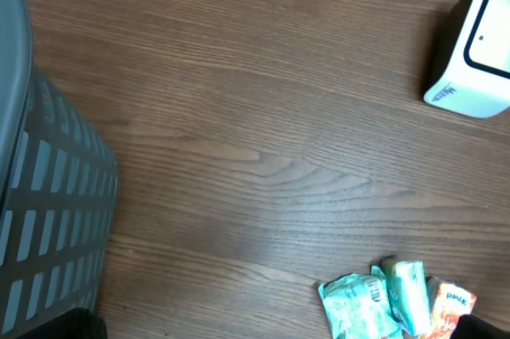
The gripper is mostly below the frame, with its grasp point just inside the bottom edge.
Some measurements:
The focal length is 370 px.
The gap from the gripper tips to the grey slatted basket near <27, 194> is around 15.1 centimetres.
